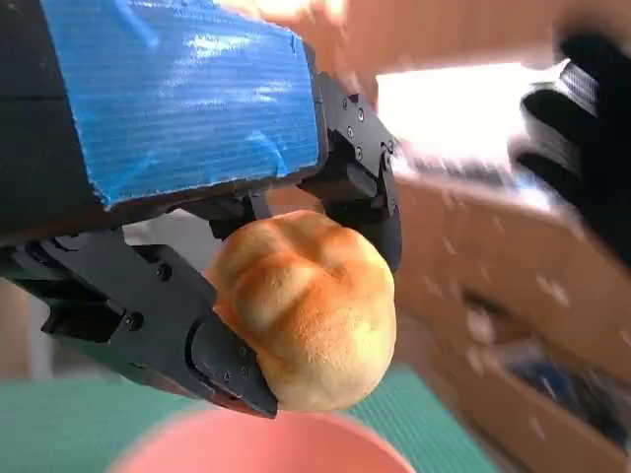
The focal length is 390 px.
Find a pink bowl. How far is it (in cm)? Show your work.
Position in the image: (215, 439)
Edge pixels: (142, 440), (385, 440)
Span in pixels = 385 − 142 = 243 px
Real span ≈ 16.7 cm
Distance from the camera = focal length × real span ÷ span in pixels = 390 × 16.7 ÷ 243 = 26.8 cm
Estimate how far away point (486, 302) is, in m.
1.98
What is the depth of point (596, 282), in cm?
150.6
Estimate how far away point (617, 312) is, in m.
1.43
